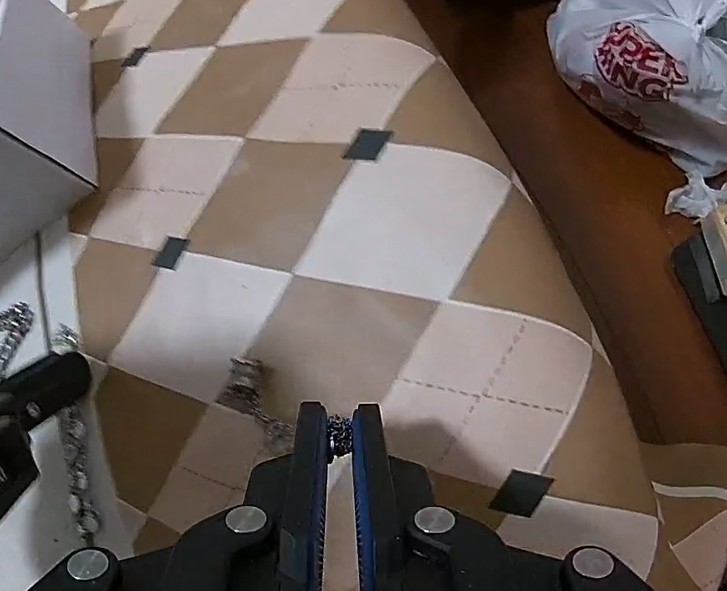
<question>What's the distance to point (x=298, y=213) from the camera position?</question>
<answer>17.3 centimeters</answer>
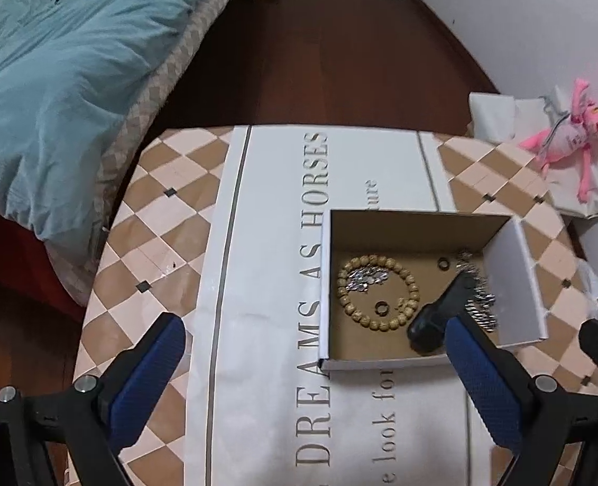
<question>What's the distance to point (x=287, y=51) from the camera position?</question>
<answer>132.8 centimeters</answer>
